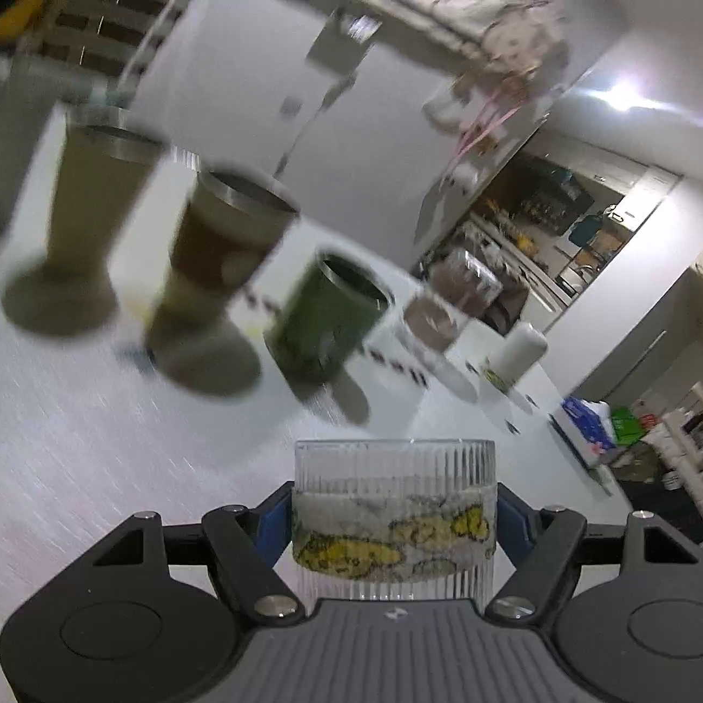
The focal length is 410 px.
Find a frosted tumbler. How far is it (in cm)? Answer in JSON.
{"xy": [391, 518], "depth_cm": 10.3}
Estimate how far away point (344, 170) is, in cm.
108.6
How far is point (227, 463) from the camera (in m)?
0.206
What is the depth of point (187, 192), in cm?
41.9
